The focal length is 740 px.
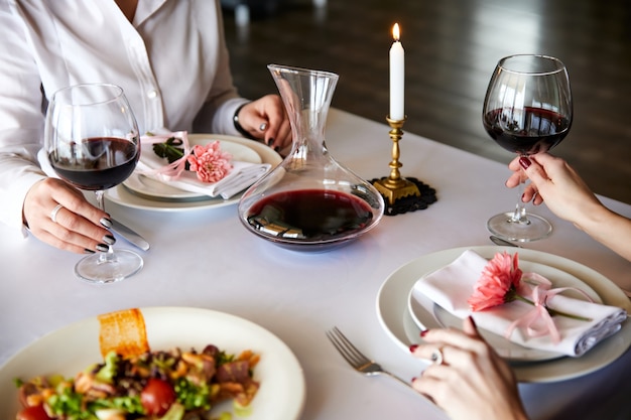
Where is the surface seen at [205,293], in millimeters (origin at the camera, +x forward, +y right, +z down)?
(1088, -162, 123)

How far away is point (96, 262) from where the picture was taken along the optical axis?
1.17 m

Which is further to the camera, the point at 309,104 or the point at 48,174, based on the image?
the point at 48,174

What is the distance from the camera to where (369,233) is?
48.9 inches

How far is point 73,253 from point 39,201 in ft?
0.33

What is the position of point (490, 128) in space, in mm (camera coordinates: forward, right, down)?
(1207, 285, -133)

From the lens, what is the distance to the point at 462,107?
3.99 metres

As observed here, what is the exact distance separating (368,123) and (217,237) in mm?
597

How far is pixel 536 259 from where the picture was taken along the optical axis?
109 cm

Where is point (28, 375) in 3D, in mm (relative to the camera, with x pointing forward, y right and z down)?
(873, -338, 195)

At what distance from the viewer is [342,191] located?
3.98 ft

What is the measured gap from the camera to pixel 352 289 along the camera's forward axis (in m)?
1.08

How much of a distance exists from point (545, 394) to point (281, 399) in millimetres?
310

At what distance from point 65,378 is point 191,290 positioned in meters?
0.25

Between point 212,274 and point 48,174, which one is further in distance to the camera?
point 48,174

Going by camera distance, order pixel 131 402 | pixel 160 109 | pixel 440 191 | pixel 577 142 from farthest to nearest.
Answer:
1. pixel 577 142
2. pixel 160 109
3. pixel 440 191
4. pixel 131 402

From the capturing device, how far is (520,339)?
0.89m

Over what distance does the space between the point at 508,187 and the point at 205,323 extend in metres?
0.67

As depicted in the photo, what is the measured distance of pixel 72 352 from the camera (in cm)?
92

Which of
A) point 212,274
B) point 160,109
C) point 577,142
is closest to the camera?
point 212,274

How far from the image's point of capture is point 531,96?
1.16m

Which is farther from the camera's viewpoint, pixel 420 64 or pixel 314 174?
pixel 420 64

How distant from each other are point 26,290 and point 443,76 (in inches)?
144
